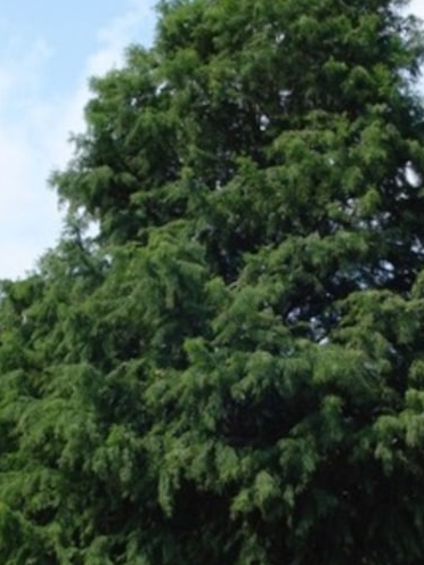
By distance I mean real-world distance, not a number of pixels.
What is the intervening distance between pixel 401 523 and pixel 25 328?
716 centimetres

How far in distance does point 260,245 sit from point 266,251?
845 millimetres

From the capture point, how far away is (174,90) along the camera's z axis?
88.5ft

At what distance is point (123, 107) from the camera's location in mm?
26961

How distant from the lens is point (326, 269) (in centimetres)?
2465

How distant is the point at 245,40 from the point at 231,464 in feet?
25.5

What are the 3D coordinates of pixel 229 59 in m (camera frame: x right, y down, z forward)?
(0.28, -3.52, 26.53)

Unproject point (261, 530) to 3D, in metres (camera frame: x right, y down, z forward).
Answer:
(0.70, 3.53, 23.58)

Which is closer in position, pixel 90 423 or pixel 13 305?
pixel 90 423

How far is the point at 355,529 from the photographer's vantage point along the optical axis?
23.7 metres

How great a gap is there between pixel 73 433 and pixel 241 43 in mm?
7517

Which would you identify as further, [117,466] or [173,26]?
[173,26]

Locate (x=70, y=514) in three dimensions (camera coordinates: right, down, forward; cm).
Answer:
(-207, 338, 2422)

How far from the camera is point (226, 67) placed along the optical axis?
86.3 ft

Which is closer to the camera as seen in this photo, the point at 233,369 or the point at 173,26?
the point at 233,369

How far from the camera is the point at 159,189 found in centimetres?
2655

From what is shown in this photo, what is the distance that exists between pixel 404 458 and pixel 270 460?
1.82 m

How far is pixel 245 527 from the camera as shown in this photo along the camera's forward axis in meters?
23.3

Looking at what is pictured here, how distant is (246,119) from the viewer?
2702cm

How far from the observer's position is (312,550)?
78.8 ft

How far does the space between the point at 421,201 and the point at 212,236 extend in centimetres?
330
